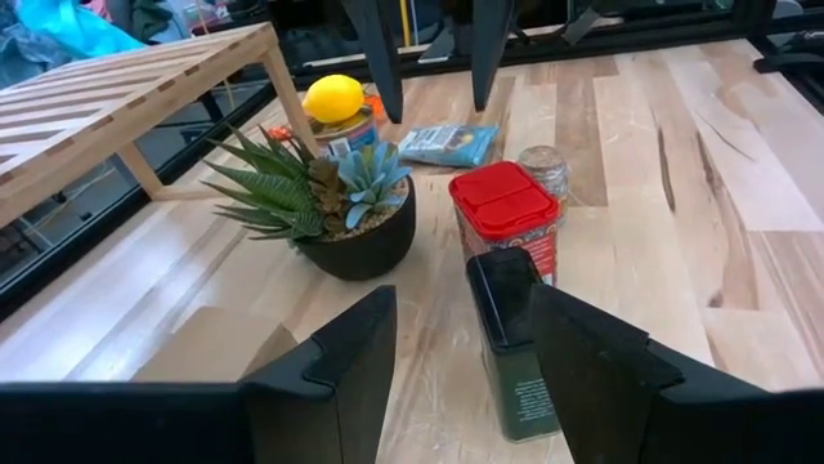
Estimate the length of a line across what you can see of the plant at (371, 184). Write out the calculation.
Actual size ≈ 4.0 cm
Opposite edges: (355, 152), (382, 206)
Apparent size = √((382 − 355)² + (206 − 152)²) = 60 px
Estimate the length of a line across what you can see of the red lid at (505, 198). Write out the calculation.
Actual size ≈ 4.8 cm
Opposite edges: (464, 213), (541, 186)
Apparent size = √((541 − 464)² + (213 − 186)²) = 82 px
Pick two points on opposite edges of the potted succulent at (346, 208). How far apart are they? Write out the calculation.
Actual size ≈ 13.3 cm
Opposite edges: (226, 195), (415, 216)
Apparent size = √((415 − 226)² + (216 − 195)²) = 190 px
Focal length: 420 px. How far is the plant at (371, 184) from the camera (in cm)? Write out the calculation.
Distance = focal length × actual size / apparent size = 420 × 4.0 / 60 = 28.0 cm
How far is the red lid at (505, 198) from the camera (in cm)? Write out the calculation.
Distance = focal length × actual size / apparent size = 420 × 4.8 / 82 = 24.6 cm
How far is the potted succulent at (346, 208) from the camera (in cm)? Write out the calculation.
Distance = focal length × actual size / apparent size = 420 × 13.3 / 190 = 29.4 cm
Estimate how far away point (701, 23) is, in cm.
58.0
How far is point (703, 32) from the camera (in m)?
0.56
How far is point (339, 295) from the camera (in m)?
0.33
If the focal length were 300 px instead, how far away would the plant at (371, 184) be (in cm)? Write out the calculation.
Distance = focal length × actual size / apparent size = 300 × 4.0 / 60 = 20.0 cm
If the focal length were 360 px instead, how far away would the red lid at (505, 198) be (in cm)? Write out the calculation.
Distance = focal length × actual size / apparent size = 360 × 4.8 / 82 = 21.1 cm
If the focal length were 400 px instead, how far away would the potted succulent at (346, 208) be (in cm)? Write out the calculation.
Distance = focal length × actual size / apparent size = 400 × 13.3 / 190 = 28.0 cm
